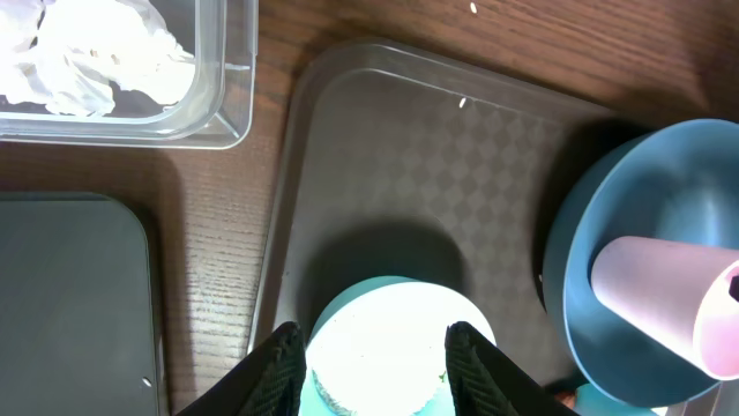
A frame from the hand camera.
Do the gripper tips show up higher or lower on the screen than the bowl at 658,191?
lower
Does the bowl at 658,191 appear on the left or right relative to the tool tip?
right
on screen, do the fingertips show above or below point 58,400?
above
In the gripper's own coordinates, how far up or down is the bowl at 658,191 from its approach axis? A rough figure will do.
down by 4 centimetres
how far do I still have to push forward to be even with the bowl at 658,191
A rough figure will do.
20 centimetres
